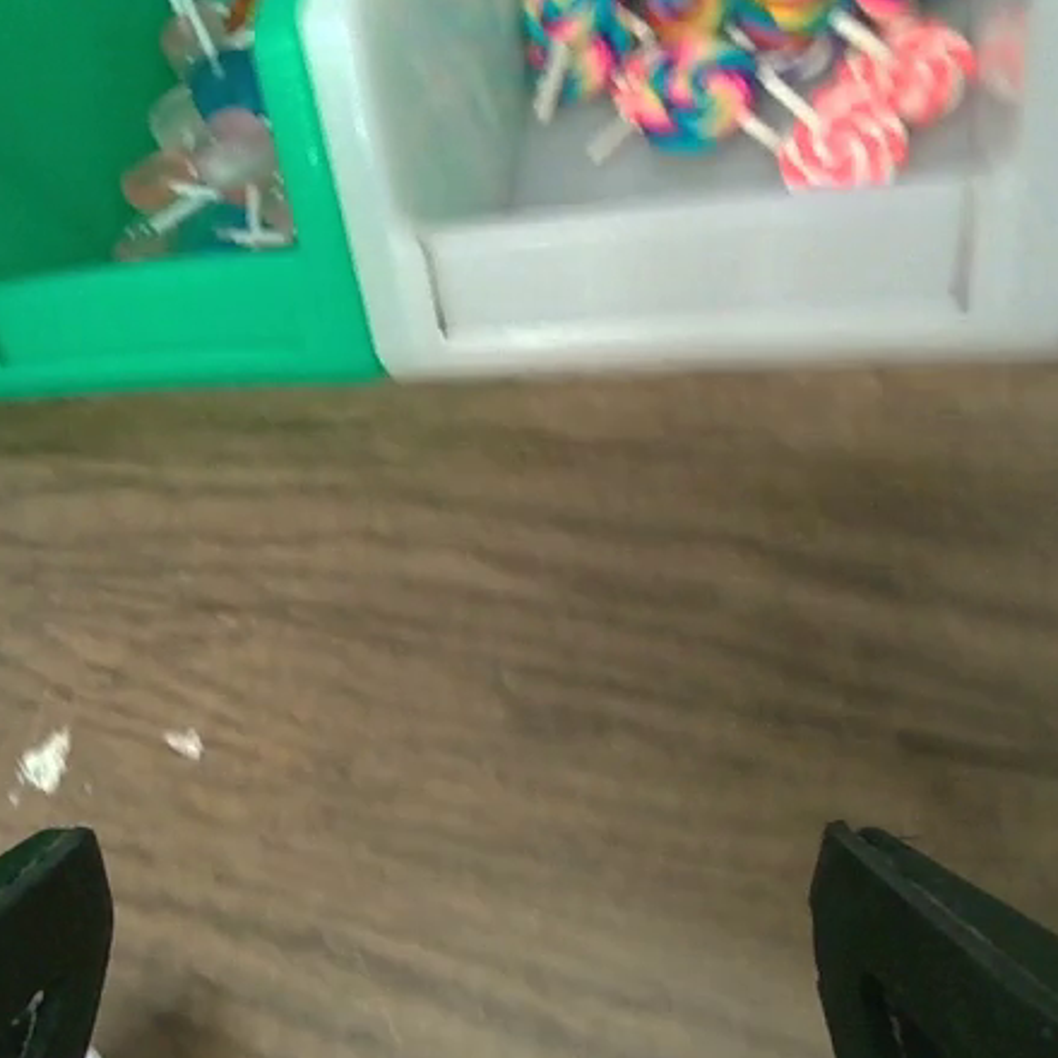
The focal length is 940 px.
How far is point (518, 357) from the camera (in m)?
0.179
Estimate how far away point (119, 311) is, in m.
0.211
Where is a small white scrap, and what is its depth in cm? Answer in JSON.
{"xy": [44, 765], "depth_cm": 23.3}
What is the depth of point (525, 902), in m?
0.177
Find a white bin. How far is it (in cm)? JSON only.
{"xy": [508, 256], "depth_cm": 17.2}
